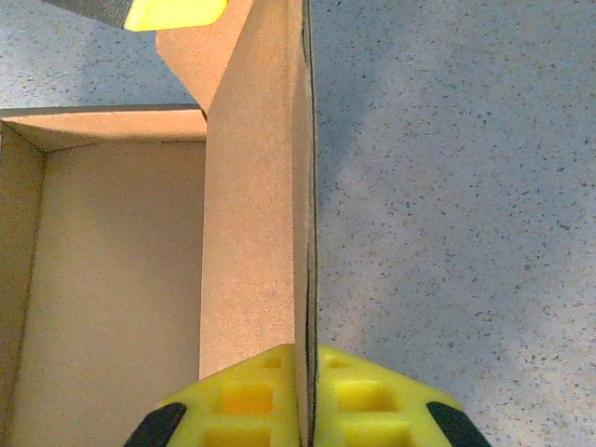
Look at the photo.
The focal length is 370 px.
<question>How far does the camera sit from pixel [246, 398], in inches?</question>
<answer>2.8 in</answer>
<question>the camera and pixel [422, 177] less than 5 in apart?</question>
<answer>nope</answer>
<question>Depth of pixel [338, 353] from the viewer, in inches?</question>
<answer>3.3 in</answer>
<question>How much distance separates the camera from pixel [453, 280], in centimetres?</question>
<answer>28.0 cm</answer>
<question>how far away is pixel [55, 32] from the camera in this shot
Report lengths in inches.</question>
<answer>14.2 in</answer>
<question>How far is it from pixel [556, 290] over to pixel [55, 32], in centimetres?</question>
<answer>50.9 cm</answer>
